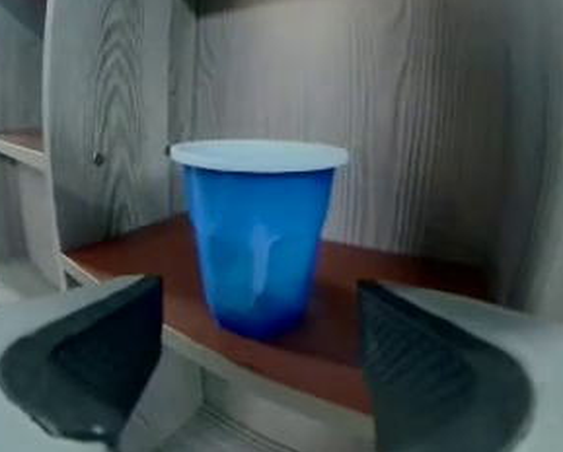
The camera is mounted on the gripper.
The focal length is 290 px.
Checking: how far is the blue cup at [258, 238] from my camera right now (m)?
0.105

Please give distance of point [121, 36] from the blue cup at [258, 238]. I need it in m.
0.174

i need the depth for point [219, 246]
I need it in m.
0.111

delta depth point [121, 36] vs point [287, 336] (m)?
0.022

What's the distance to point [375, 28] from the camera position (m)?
0.157

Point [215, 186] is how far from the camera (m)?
0.098

